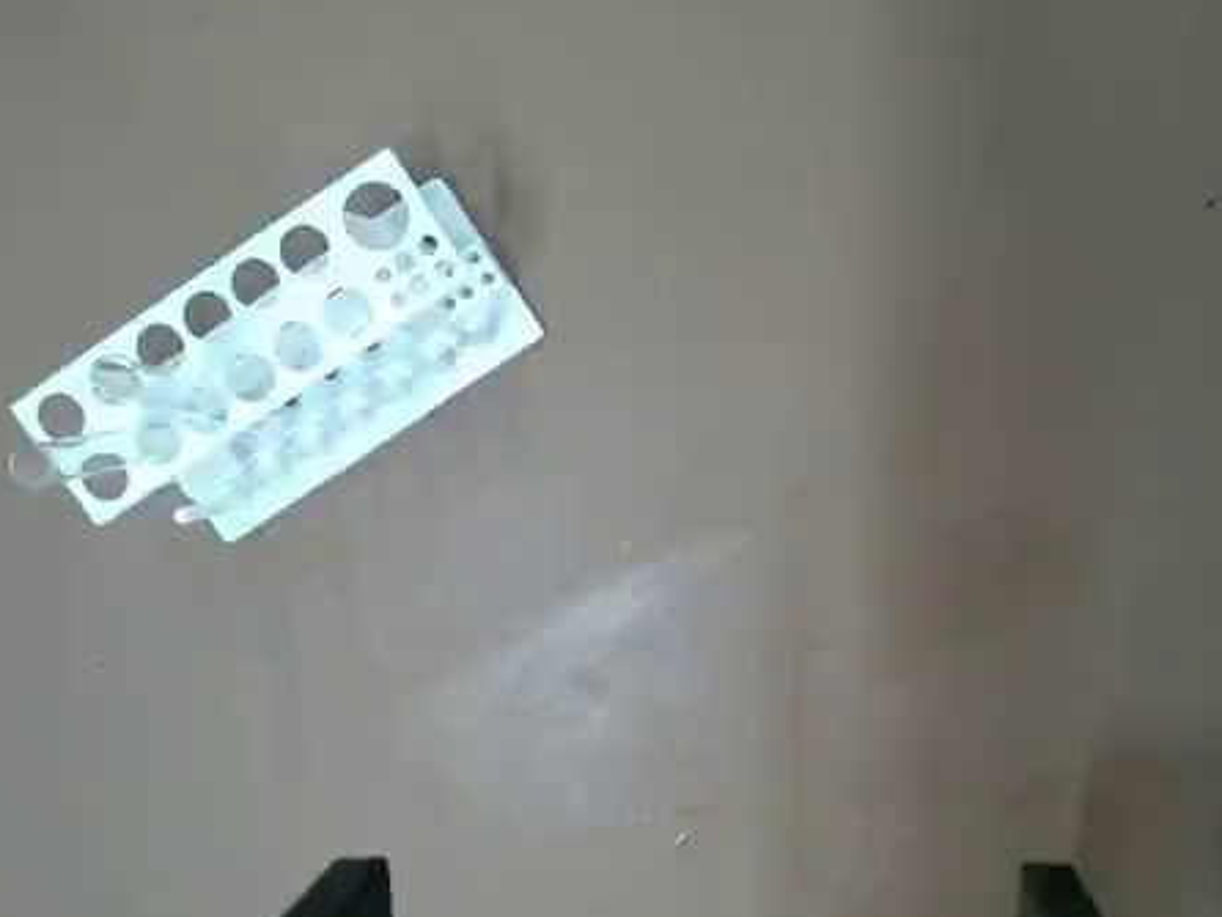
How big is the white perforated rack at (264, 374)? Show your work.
Actual size ≈ 23.7 cm
Opposite edges: (78, 499), (476, 234)
Size in the image = sqrt((476 - 78)^2 + (499 - 234)^2) = 478 px
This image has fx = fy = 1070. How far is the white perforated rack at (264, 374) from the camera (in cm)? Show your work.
Depth = focal length * actual size / size in the image = 1070 * 23.7 / 478 = 53.1 cm
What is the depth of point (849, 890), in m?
0.65
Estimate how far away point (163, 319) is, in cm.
49.7
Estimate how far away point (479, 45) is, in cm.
56.6
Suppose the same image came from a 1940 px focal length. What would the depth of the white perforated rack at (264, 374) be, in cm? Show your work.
Depth = focal length * actual size / size in the image = 1940 * 23.7 / 478 = 96.2 cm
